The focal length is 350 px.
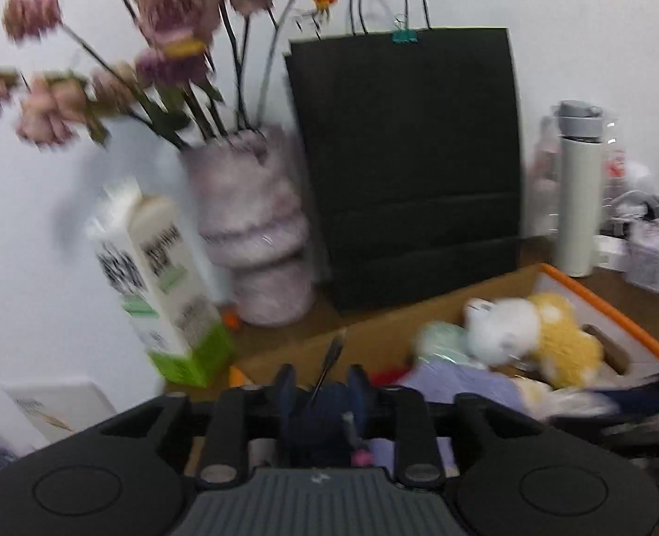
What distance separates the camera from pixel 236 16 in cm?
25.9

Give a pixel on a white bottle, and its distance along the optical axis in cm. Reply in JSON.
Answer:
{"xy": [578, 198], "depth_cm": 35.1}

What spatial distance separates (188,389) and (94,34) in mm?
509

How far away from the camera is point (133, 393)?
630mm

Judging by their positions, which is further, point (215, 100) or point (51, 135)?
point (215, 100)

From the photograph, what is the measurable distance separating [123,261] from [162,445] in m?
0.27

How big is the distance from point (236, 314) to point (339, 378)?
0.21 metres

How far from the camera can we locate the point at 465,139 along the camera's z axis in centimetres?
34.6

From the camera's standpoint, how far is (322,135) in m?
0.34

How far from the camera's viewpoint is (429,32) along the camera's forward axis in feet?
0.99

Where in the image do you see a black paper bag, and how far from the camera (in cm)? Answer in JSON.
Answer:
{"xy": [410, 160], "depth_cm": 35.9}

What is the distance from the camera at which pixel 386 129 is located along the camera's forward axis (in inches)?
13.52

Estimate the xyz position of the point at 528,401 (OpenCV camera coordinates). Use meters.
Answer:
(0.148, 0.097, 0.213)

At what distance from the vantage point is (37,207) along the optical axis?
1.427 feet

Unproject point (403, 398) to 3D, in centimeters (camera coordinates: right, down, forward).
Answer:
(2.1, 3.7, 9.4)

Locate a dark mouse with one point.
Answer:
(321, 417)

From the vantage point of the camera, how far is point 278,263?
15.92 inches

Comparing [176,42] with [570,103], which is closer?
[176,42]

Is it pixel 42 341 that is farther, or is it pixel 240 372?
pixel 42 341

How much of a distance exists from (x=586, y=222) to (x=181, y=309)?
49.4cm

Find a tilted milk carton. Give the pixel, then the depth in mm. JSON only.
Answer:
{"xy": [158, 281], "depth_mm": 298}
